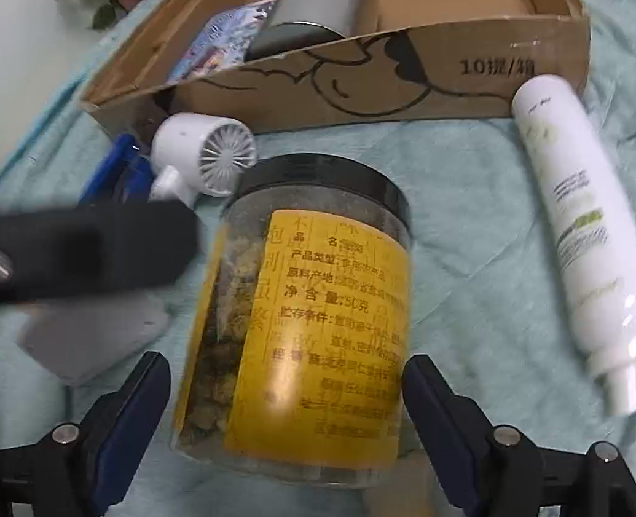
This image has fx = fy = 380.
Input: Compare the white spray bottle at x=583, y=229 with the open cardboard box at x=405, y=74: which one is closer to the camera?
Output: white spray bottle
Input: How far does the camera sit from the pale green bed cover at x=520, y=321? Answer in cm. Leave out the unit.
Output: 15
Input: What distance is the colourful book at x=220, y=37 from the camera at? Answer in cm. Leave out the unit.
Output: 32
Input: Please report the distance between the lens and the white hair dryer at x=208, y=154. Answer in cm. Leave out the unit.
Output: 22
Input: What is the distance between the camera and pixel x=442, y=253? Answer in cm. Leave out the unit.
Output: 18
Input: Quick one: depth of pixel x=123, y=15? Answer in cm. Leave out the unit.
Output: 88
Input: Say whether pixel x=472, y=148 sits closer to the lens than pixel x=494, y=295 does. Reply YES or NO.
Output: NO
Input: how far away is pixel x=216, y=58 from the camera in this shot
Answer in cm. Leave out the unit.
Output: 29
